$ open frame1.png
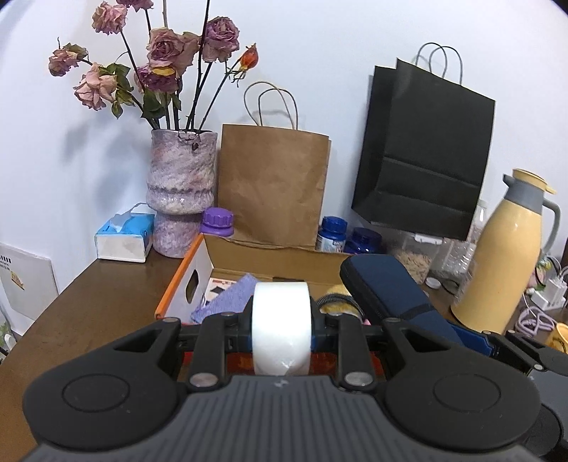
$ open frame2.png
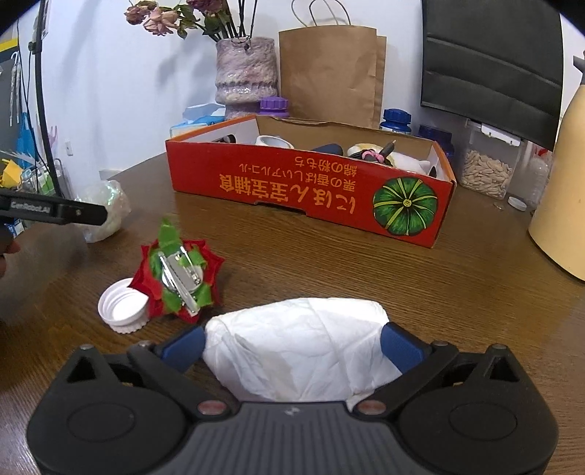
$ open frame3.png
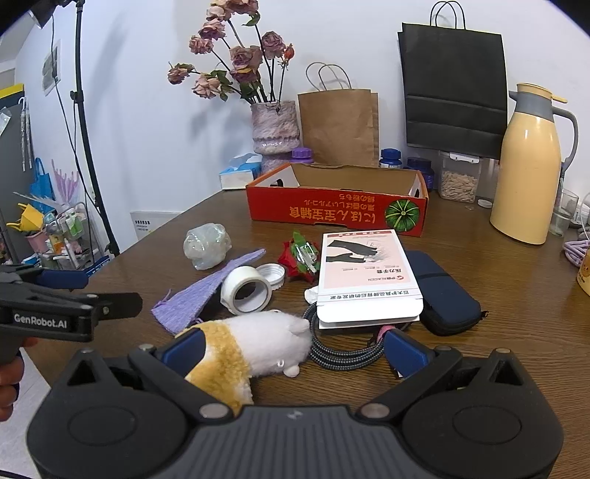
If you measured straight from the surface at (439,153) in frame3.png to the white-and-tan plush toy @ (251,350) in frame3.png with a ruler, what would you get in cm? About 62.0 centimetres
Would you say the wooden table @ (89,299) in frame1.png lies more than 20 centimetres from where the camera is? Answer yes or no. Yes
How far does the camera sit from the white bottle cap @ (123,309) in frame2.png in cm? About 15.0 centimetres
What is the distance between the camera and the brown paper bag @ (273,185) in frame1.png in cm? About 47.8 centimetres
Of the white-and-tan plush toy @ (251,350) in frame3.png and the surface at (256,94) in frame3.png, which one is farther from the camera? The surface at (256,94) in frame3.png
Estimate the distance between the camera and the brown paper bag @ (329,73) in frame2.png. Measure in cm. About 40.8 centimetres
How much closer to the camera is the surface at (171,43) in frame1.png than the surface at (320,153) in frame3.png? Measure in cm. 44.5 centimetres
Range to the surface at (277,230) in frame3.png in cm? About 48.5 centimetres
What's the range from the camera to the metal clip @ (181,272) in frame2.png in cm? About 15.1 centimetres
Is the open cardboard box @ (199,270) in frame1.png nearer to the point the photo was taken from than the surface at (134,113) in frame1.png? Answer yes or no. Yes
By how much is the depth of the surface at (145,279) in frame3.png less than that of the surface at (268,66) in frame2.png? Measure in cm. 5.9 centimetres
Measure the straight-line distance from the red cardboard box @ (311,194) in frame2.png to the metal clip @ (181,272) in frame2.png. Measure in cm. About 15.3 centimetres
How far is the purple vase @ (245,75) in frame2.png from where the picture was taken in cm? About 42.7 centimetres
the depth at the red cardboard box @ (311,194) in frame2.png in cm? About 25.7 centimetres
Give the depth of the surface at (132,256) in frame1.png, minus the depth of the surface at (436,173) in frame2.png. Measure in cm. 15.0 centimetres
